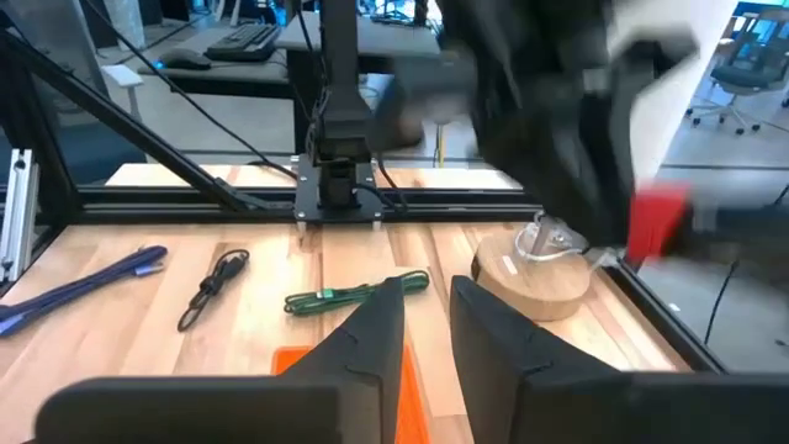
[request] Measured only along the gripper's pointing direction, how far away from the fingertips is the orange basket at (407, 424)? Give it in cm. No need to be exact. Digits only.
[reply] 14
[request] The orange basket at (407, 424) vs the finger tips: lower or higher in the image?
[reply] lower
